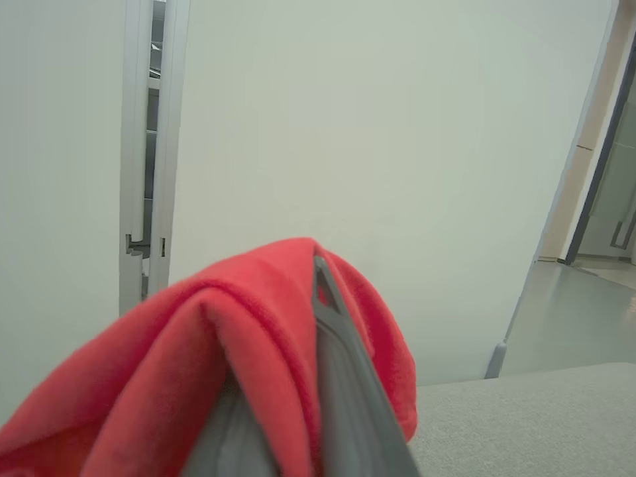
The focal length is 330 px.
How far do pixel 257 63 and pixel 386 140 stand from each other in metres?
0.286

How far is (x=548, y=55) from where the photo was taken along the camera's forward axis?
761 millimetres

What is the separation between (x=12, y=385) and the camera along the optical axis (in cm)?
50.6

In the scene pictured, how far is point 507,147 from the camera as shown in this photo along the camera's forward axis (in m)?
0.786

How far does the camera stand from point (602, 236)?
3596 mm

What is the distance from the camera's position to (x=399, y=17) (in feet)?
1.970

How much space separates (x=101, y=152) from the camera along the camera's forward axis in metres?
0.476

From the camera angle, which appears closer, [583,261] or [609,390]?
[609,390]

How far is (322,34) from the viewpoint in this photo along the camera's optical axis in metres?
0.555

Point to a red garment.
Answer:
(162,371)

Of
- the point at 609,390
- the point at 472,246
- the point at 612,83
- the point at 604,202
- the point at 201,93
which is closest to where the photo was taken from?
the point at 201,93

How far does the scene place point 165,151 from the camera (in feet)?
1.679

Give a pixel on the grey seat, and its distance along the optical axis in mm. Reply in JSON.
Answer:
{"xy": [561, 418], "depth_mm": 492}

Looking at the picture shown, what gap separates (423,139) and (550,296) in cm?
233.8

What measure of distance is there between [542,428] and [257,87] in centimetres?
66.4

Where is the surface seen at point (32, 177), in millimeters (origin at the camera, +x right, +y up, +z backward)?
(-435, 93, -446)

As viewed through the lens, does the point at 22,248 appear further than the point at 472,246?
No

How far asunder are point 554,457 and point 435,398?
15.0 cm

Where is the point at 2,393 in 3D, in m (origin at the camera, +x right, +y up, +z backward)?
(-0.556, -0.276, -0.502)
